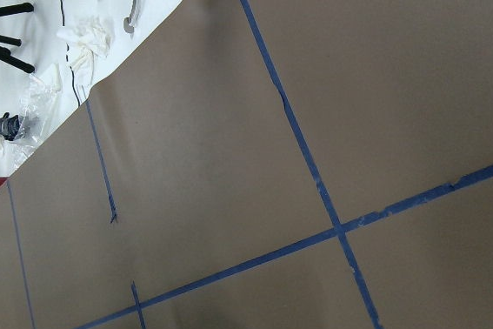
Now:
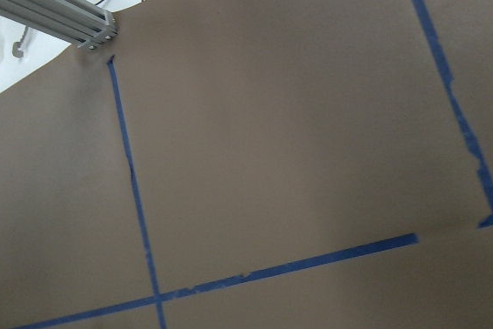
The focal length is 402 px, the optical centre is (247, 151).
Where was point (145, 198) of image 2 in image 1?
[305, 124]
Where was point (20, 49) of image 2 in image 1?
[130, 24]
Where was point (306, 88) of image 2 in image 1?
out of view
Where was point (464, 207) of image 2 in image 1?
out of view
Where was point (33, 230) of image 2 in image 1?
[181, 186]
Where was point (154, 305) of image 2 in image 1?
[336, 237]
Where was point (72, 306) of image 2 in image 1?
[237, 255]
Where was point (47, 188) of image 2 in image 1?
[190, 140]
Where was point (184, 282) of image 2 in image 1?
[371, 205]
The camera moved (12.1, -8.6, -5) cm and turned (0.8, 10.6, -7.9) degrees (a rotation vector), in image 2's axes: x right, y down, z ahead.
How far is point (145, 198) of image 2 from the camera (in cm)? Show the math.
Match in image 1: (305, 124)
Lens distortion: small
With the camera's turn undone = (305, 124) rotated by (-0.8, -10.6, 7.9) degrees = (233, 133)
Disparity in x = 233 − 145 = 88 px
Pixels from centre = 233 − 247 = -14 px
Depth = (focal length × move right − pixels from centre × move ahead) / disparity = (402 × 12.1 − (-14) × (-5)) / 88 = (4864.2 − 70) / 88 = 4794.2 / 88 = 54.5 cm
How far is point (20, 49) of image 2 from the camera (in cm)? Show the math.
Match in image 1: (130, 24)
Lens distortion: small
With the camera's turn undone = (130, 24) rotated by (-0.8, -10.6, 7.9) degrees = (65, 0)
Disparity in y = 0 − 49 = -49 px
Pixels from centre = 0 − 151 = -151 px
Depth = (focal length × move down − pixels from centre × move ahead) / disparity = (402 × (-8.6) − (-151) × (-5)) / (-49) = (-3457.2 − 755) / (-49) = -4212.2 / (-49) = 86.0 cm
